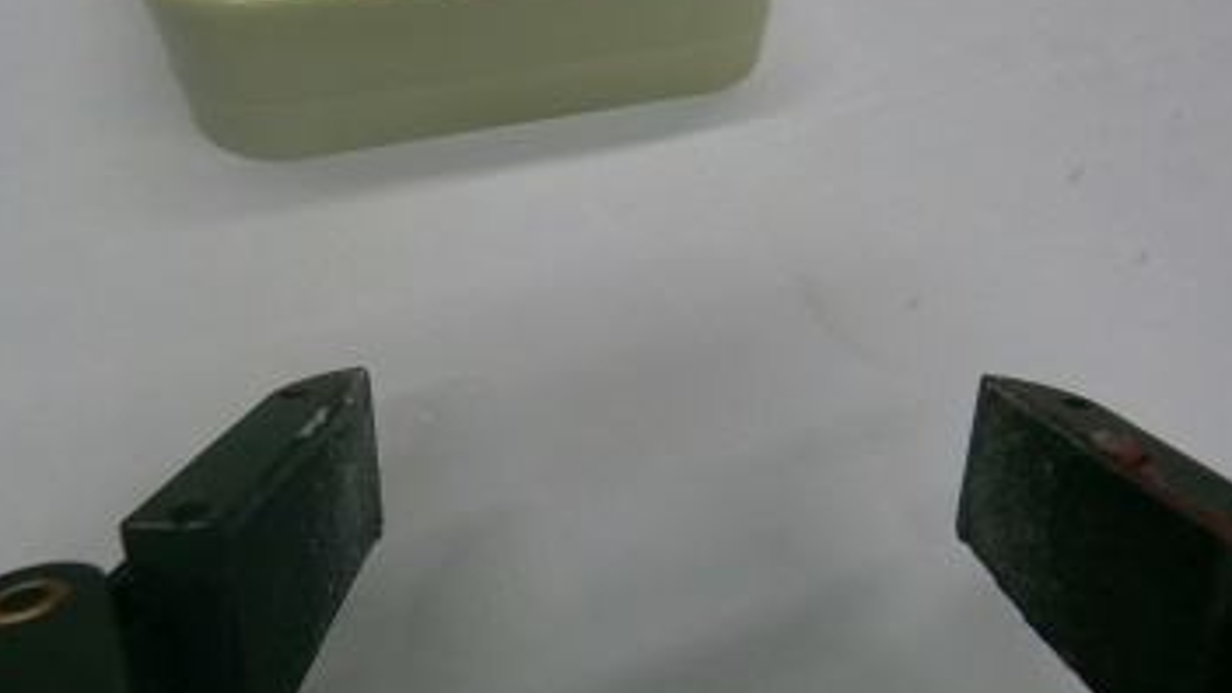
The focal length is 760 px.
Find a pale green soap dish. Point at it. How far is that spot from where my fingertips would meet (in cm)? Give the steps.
Where the fingertips would meet: pixel (660, 422), depth ≈ 11.4 cm
Pale green soap dish: pixel (362, 57), depth ≈ 13.5 cm
Ahead = object depth − fingertip depth = 13.5 − 11.4 = 2.1 cm
Right of the fingertips ≈ -5.1 cm
Down from the fingertips ≈ -6.3 cm
Distance = √(ahead² + right² + down²) = √(2.1² + (-5.1)² + (-6.3)²) = 8.4 cm
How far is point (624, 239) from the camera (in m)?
0.145
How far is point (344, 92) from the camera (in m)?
0.139
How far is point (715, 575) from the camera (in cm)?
11.6
